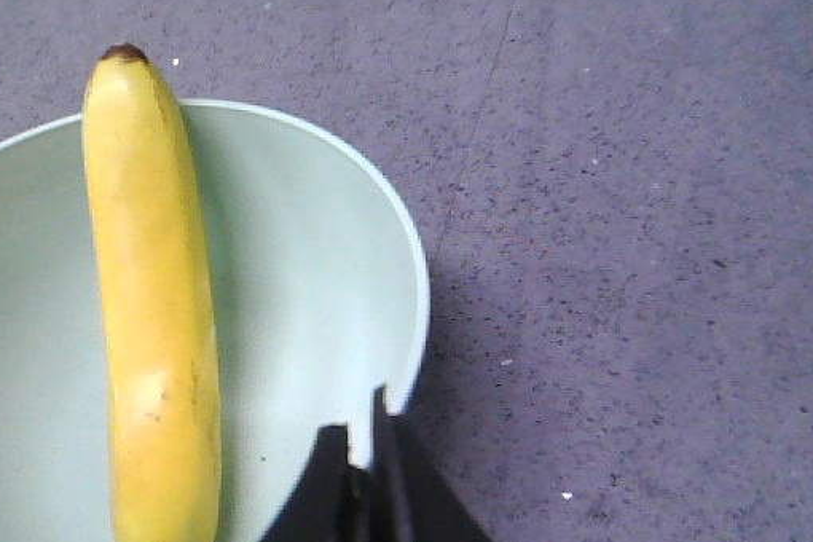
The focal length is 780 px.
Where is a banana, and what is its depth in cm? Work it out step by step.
Location: (139, 161)
Edge pixels: (105, 327), (214, 318)
Size in the image = sqrt((214 - 105)**2 + (327 - 318)**2) = 109 px
True size ~ 3.9 cm
Depth = focal length * true size / size in the image = 780 * 3.9 / 109 = 27.9 cm
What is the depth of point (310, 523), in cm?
8.4
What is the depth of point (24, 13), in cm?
53.7
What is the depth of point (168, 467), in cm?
26.0
